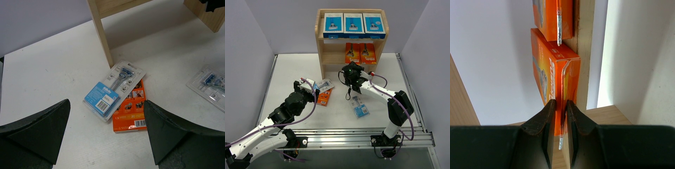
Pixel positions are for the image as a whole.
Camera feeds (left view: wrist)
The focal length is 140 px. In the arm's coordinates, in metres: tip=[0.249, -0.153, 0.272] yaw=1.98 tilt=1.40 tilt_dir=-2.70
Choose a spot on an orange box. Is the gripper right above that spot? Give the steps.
Orange box: at (133, 114)
Going straight down, the gripper lands at: (126, 139)
Gap right in the image ≈ 0.020 m
Gap up in the image ≈ 0.060 m
Image right, in the arm's axes = (cos(yaw), sin(yaw)) = (cos(1.98), sin(1.98)) = (-0.398, 0.917)
Image up, in the arm's axes = (-sin(yaw), cos(yaw)) = (-0.917, -0.398)
Move = gap right × image right + gap up × image up = 0.020 × (-0.398, 0.917) + 0.060 × (-0.917, -0.398) = (-0.063, -0.006) m
New position = tip + move = (0.249, -0.153) + (-0.063, -0.006) = (0.186, -0.159) m
Distance to move = √((-0.063)² + (-0.006)²) = 0.063 m
Lined up (within 0.02 m)? 0.063 ≥ 0.02, so no
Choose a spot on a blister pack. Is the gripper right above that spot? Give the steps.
Blister pack: at (114, 89)
Going straight down, the gripper lands at: (126, 139)
Gap right in the image ≈ -0.029 m
Gap up in the image ≈ 0.136 m
Image right, in the arm's axes = (cos(yaw), sin(yaw)) = (cos(1.98), sin(1.98)) = (-0.398, 0.917)
Image up, in the arm's axes = (-sin(yaw), cos(yaw)) = (-0.917, -0.398)
Move = gap right × image right + gap up × image up = -0.029 × (-0.398, 0.917) + 0.136 × (-0.917, -0.398) = (-0.113, -0.081) m
New position = tip + move = (0.249, -0.153) + (-0.113, -0.081) = (0.136, -0.234) m
Distance to move = √((-0.113)² + (-0.081)²) = 0.139 m
Lined up (within 0.02 m)? 0.139 ≥ 0.02, so no
